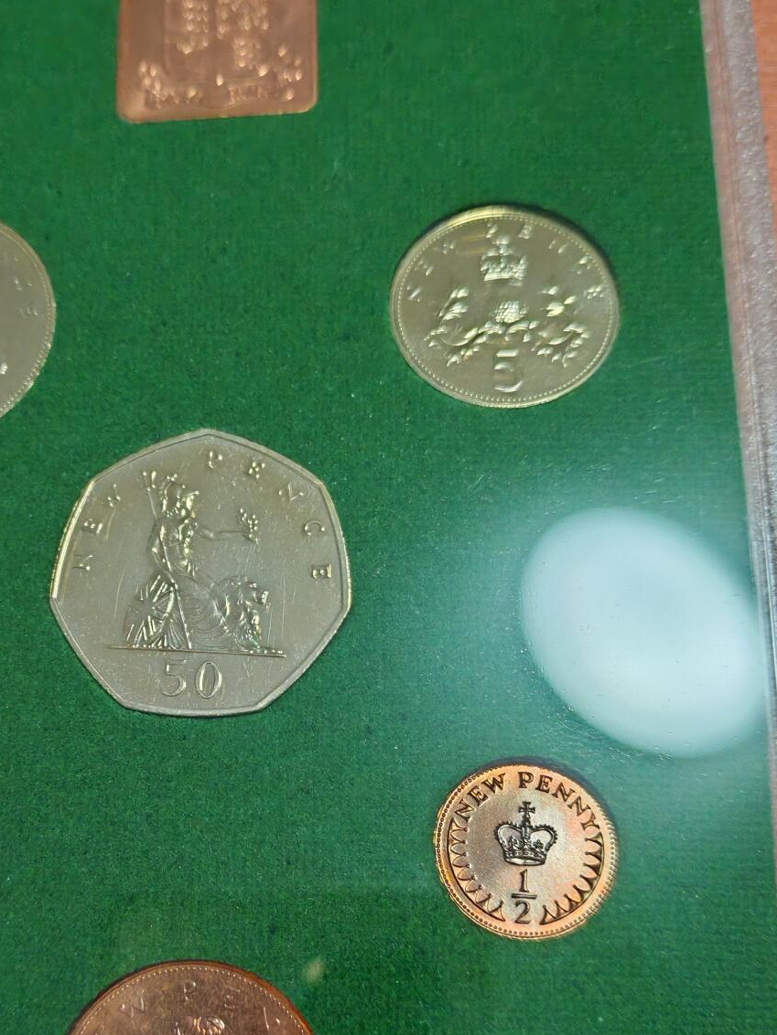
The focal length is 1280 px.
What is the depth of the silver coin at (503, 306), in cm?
13.7
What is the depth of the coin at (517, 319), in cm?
13.7
